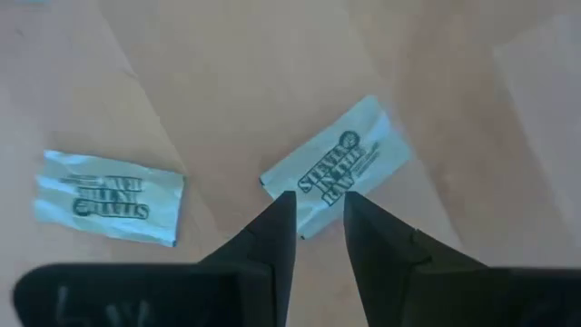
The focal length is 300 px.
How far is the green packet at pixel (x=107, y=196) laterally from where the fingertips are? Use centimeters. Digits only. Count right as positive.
-8.9
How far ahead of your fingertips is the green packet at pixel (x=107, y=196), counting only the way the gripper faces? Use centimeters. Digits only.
1.7
